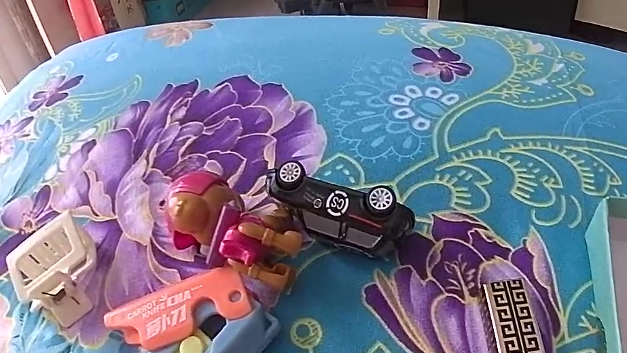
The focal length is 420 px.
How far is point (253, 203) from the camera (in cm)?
22.2
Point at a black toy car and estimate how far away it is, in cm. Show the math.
Location: (367, 222)
Opposite edges: (268, 191), (411, 229)
Apparent size = √((411 - 268)² + (229 - 191)²) = 148 px
Physical size ≈ 6.8 cm
Distance = focal length × physical size / apparent size = 420 × 6.8 / 148 = 19.3 cm
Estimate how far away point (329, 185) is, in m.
0.184
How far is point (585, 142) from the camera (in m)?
0.234
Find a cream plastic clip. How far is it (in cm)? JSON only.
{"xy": [54, 256], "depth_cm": 17.6}
